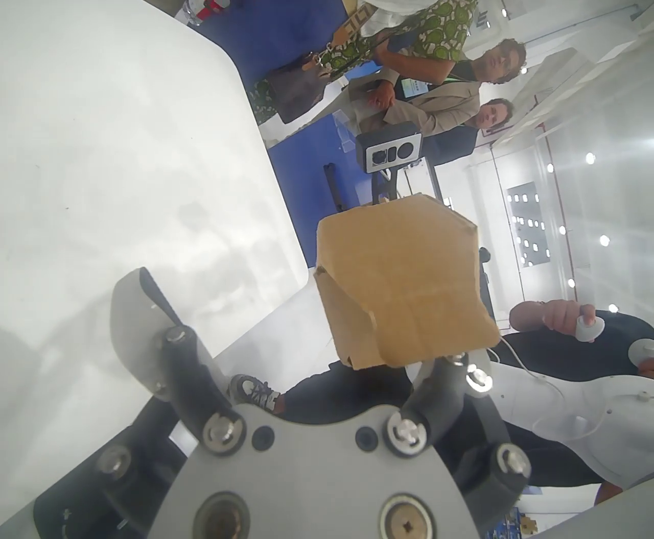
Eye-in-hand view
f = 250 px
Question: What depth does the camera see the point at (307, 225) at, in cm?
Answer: 74.4

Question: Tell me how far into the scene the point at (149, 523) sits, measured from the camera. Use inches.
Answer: 2.1

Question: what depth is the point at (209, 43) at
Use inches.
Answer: 19.8

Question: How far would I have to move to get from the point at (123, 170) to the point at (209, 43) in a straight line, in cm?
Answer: 42.3

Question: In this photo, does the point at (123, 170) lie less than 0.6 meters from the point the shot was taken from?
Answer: Yes.

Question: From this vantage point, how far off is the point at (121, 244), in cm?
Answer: 27.6

